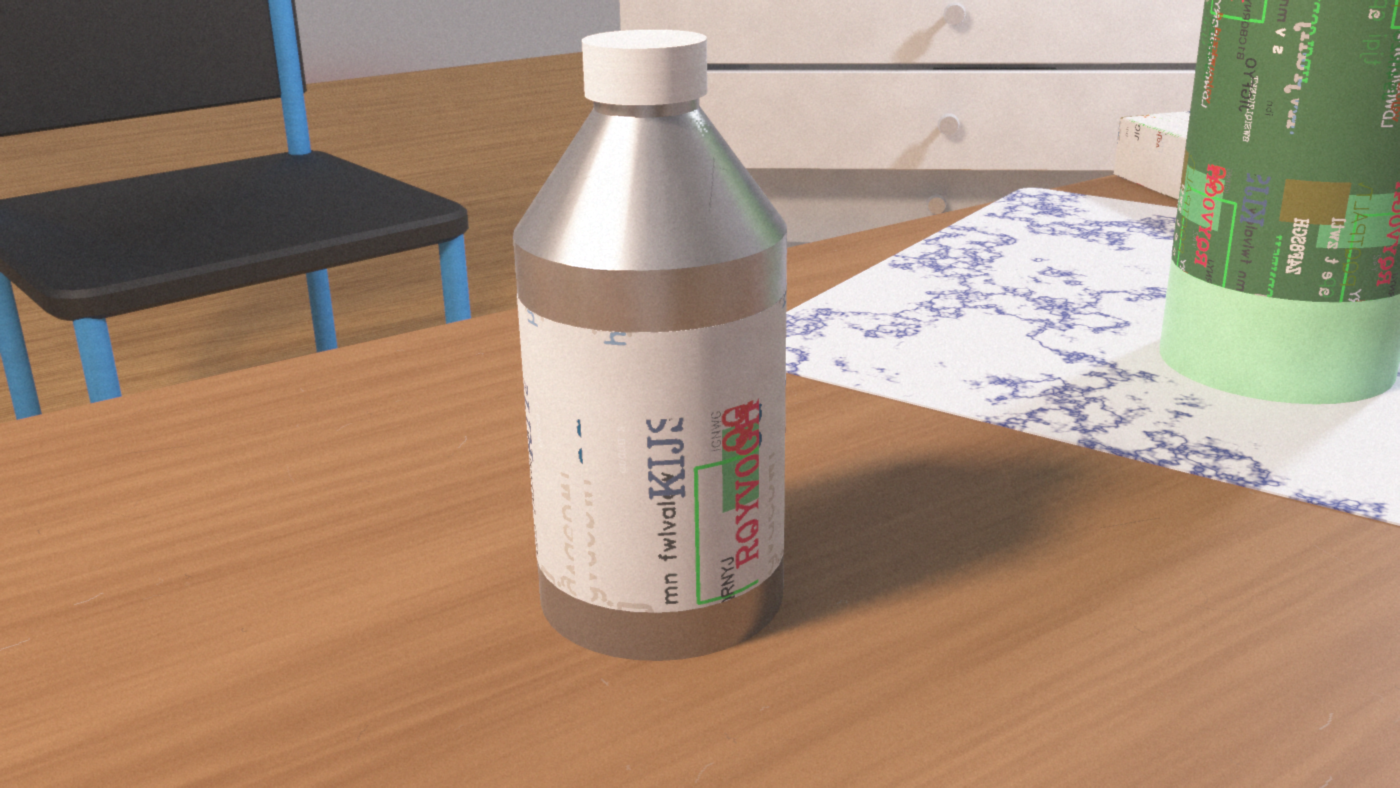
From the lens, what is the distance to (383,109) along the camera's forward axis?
4316 mm

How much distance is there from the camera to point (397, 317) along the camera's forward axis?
247.2cm

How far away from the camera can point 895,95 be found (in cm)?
170.3

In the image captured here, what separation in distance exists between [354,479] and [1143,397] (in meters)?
0.290

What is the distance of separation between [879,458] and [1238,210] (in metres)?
0.161

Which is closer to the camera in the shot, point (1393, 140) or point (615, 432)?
point (615, 432)

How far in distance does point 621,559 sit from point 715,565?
0.024 metres

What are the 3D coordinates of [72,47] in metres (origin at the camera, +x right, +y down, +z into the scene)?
(-0.709, -0.391, 1.489)

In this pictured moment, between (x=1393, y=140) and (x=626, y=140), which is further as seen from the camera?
(x=1393, y=140)

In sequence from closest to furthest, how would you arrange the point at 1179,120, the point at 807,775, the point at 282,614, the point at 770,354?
the point at 807,775 < the point at 770,354 < the point at 282,614 < the point at 1179,120

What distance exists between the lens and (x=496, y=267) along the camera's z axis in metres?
2.743

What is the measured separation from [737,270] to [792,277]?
0.329 meters

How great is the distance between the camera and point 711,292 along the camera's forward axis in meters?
0.310

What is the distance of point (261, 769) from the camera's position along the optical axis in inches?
12.17

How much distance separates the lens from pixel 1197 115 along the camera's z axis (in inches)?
19.29

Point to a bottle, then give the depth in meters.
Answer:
(654, 366), 0.314 meters

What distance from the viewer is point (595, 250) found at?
12.09 inches

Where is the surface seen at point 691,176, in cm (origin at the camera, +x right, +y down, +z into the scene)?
(-0.2, -5.1, 31.1)
